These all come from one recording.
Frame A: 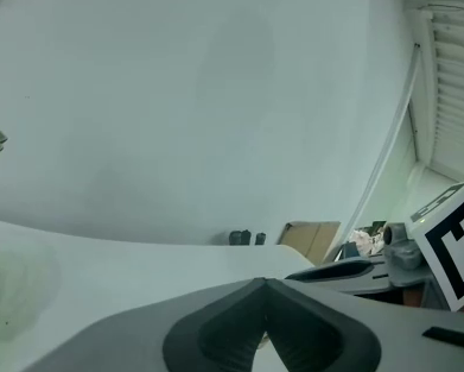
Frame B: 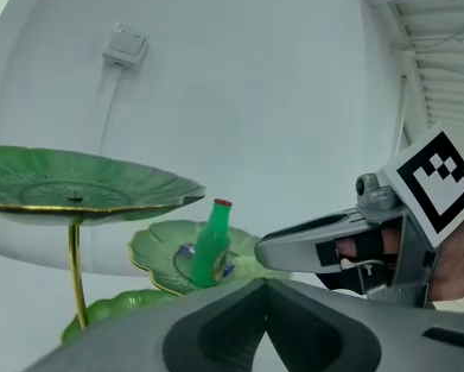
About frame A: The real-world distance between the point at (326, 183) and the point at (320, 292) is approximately 86.4 cm.
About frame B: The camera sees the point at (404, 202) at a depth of 7.9 cm.
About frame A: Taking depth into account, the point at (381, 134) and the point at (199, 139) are 126.4 cm apart.
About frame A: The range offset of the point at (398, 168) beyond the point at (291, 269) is 169.2 cm.
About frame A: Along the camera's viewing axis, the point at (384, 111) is 89.0 cm out.
